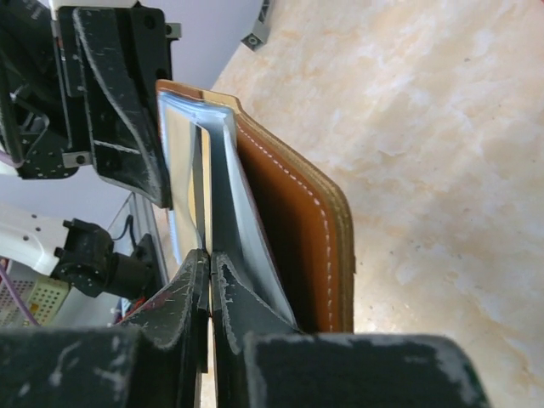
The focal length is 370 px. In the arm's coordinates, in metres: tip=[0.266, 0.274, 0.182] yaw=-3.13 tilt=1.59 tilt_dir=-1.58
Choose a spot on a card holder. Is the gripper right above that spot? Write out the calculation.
Card holder: at (300, 200)
Spot straight below the gripper: (419, 354)
Gap right in the image ≈ 0.058 m (as if seen from straight overhead; perspective puts the point's pixel left of the landing spot)
Gap up in the image ≈ -0.020 m (as if seen from straight overhead; perspective puts the point's pixel above the landing spot)
Image right, in the arm's axes = (cos(yaw), sin(yaw)) = (cos(-3.13), sin(-3.13)) = (-1.000, -0.012)
Image up, in the arm's axes = (-sin(yaw), cos(yaw)) = (0.012, -1.000)
Move = gap right × image right + gap up × image up = 0.058 × (-1.000, -0.012) + (-0.020) × (0.012, -1.000) = (-0.058, 0.019) m
Goal = tip + move = (0.266, 0.274) + (-0.058, 0.019) = (0.208, 0.293) m
Distance to move = √((-0.058)² + 0.019²) = 0.061 m
Lined up (within 0.02 m)? 0.061 ≥ 0.02, so no
